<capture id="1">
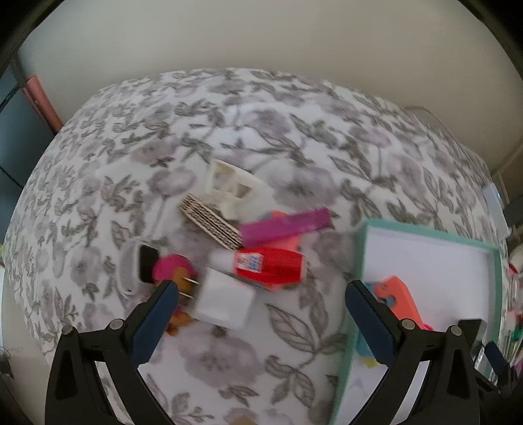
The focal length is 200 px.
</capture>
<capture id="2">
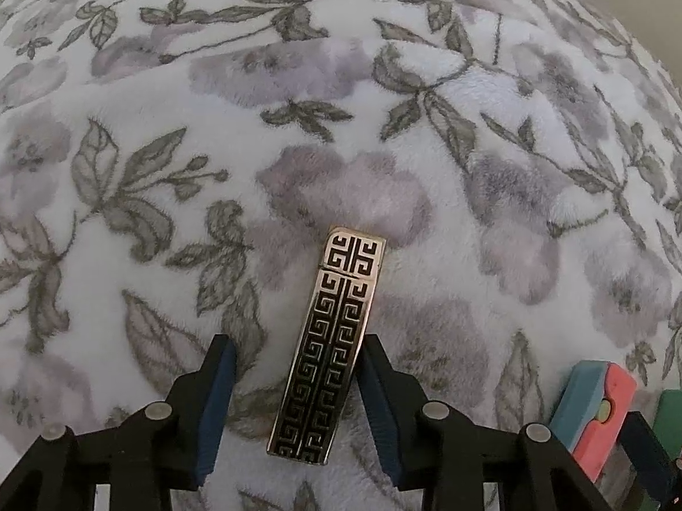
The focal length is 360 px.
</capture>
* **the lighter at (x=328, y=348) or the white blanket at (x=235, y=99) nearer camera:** lighter
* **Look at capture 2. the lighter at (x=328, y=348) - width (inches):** 0.8
